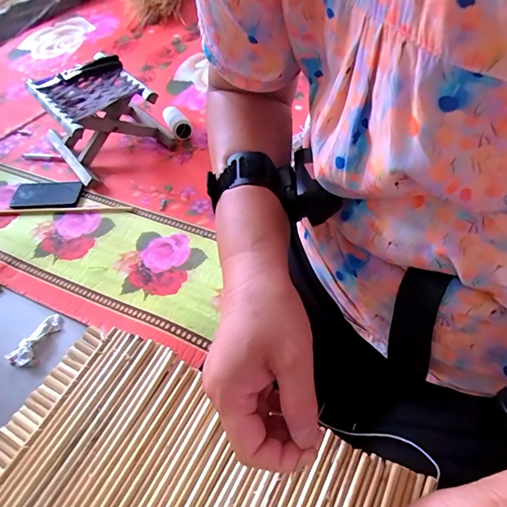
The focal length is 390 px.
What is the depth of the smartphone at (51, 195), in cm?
94.2
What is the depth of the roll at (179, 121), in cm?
104.6
